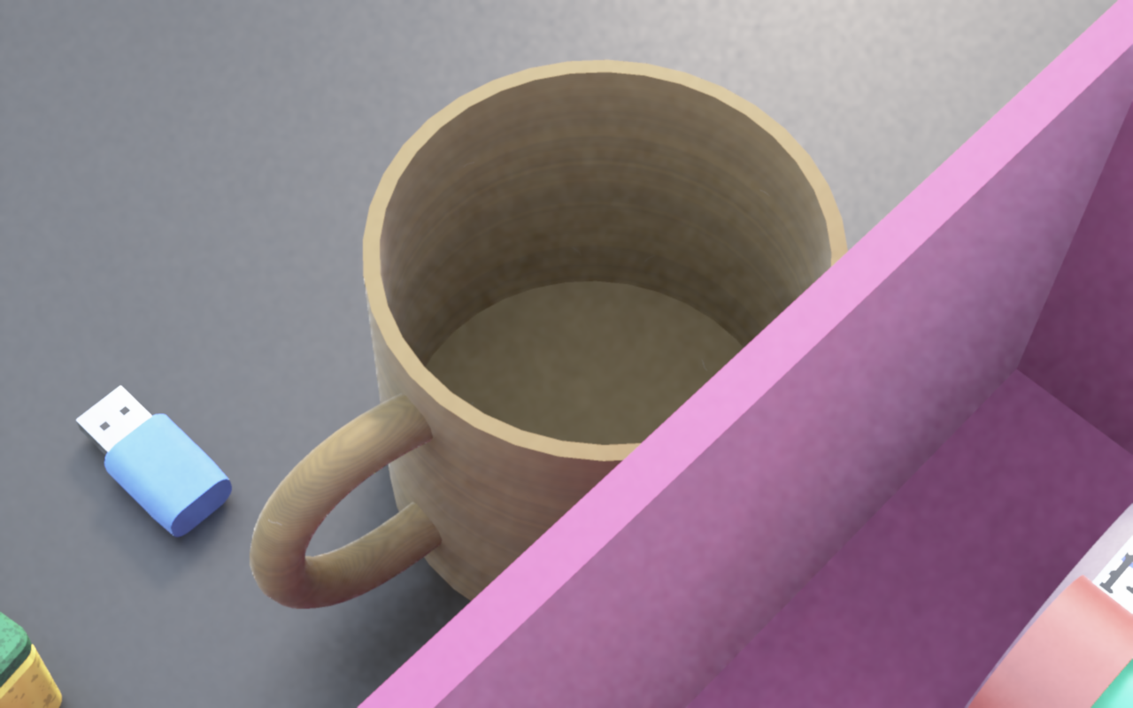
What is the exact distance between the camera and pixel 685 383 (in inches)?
15.96

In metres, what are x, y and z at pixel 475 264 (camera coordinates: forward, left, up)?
(0.397, 0.019, 0.019)

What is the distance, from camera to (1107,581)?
0.304 m

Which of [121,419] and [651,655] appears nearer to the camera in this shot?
[651,655]

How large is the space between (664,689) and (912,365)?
75mm

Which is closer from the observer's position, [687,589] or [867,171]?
[687,589]

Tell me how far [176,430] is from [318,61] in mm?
110

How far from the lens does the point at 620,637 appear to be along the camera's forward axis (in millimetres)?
295

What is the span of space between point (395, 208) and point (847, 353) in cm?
9.7

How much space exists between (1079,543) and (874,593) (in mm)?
45

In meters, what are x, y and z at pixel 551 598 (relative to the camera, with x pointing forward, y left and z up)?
(0.254, 0.002, -0.033)

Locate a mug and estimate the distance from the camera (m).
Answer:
(547, 310), 0.415 m

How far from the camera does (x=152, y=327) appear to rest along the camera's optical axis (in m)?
0.415

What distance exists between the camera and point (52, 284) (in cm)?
42.1

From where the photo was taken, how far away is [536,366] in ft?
1.335

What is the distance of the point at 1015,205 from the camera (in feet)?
1.032

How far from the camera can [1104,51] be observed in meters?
0.305

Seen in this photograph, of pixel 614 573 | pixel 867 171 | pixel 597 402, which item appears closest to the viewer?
pixel 614 573
